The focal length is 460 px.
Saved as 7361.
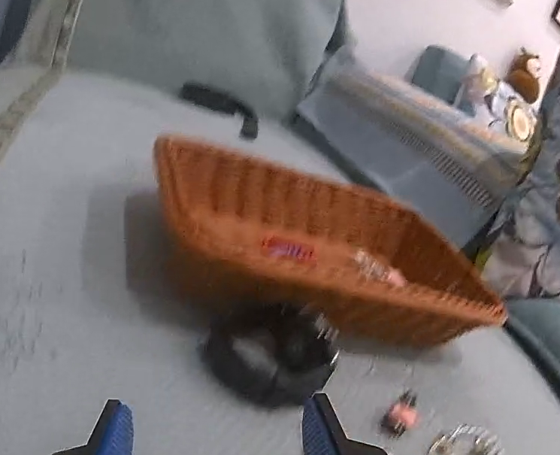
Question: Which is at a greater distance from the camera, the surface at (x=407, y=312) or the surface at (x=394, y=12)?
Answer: The surface at (x=394, y=12).

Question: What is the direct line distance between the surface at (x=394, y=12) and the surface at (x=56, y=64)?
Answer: 41.9 inches.

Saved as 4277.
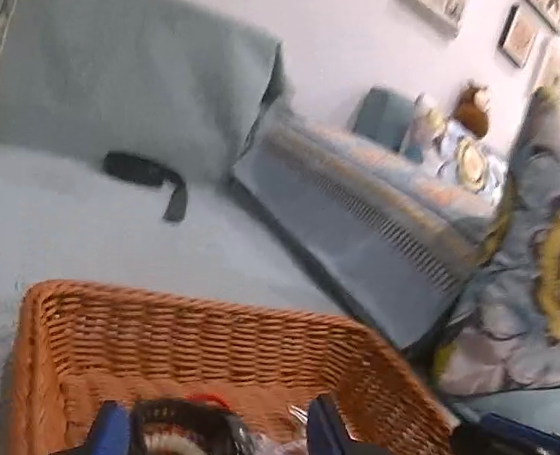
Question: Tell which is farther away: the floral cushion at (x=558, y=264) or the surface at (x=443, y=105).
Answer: The surface at (x=443, y=105).

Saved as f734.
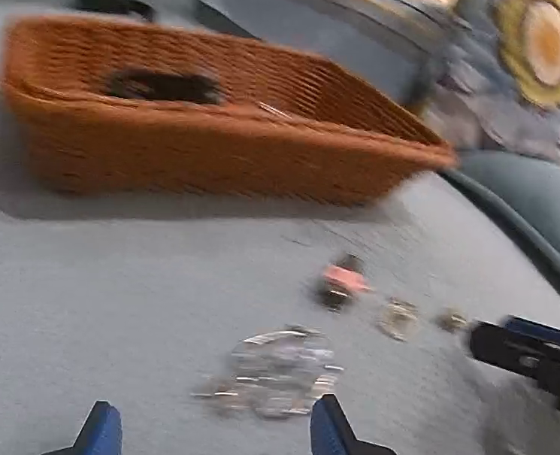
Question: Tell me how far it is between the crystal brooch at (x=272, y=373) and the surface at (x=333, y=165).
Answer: 5.7 inches.

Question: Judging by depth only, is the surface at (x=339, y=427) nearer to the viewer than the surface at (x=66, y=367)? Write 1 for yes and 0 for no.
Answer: 1

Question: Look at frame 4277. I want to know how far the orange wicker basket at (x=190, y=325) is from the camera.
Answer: 12.9 inches.

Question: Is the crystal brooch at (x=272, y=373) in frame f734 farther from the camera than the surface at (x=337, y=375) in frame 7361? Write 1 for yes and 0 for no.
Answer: 0

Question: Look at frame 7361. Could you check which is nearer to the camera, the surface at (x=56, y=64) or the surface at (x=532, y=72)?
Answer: The surface at (x=56, y=64).

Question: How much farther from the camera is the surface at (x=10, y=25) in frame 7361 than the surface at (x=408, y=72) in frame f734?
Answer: 13.4 inches.

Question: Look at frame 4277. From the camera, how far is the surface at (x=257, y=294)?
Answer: 22.7 inches.

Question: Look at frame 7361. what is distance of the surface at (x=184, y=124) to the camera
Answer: 30.4 inches.

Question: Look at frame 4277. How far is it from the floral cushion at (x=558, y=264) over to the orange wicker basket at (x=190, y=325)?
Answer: 16.2 inches.

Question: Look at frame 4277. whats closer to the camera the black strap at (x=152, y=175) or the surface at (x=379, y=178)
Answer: The surface at (x=379, y=178).

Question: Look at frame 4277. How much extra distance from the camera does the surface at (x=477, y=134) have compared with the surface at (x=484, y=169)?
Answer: 9.0 inches.

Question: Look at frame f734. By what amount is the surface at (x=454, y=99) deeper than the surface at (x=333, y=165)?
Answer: 9.2 inches.

